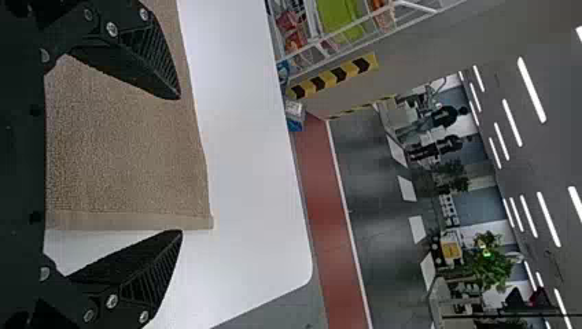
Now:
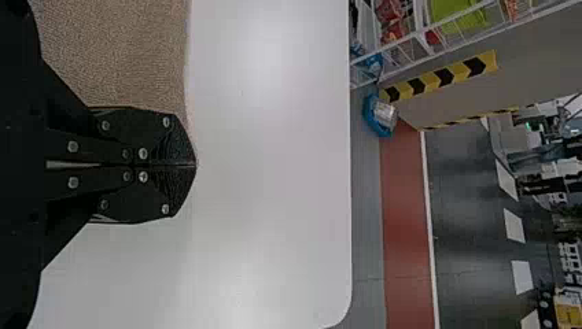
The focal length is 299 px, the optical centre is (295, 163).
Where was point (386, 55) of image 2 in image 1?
[291, 61]
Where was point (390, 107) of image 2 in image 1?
[298, 104]
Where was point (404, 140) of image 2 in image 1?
[312, 130]
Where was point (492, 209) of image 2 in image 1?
[389, 177]
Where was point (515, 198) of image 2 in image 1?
[405, 165]
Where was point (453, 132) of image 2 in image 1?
[352, 117]
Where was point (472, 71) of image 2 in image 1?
[360, 69]
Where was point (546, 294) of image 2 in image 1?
[435, 238]
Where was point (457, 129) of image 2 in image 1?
[354, 115]
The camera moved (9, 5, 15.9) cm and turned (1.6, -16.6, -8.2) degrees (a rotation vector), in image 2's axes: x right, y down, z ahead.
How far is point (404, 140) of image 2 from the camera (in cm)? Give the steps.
In image 1: (312, 130)
Lens distortion: small
With the camera's turn undone = (312, 130) rotated by (-1.6, 16.6, 8.2) degrees = (407, 146)
Shift in y = 146 - 140 = 6 px, too small to triangulate
Depth by eye ≈ 264.1 cm
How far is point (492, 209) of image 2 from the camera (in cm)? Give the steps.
In image 1: (389, 177)
Lens distortion: small
With the camera's turn undone = (389, 177) rotated by (-1.6, 16.6, 8.2) degrees = (493, 210)
Shift in x = 493 - 492 = 1 px, too small to triangulate
Depth by eye ≈ 481.5 cm
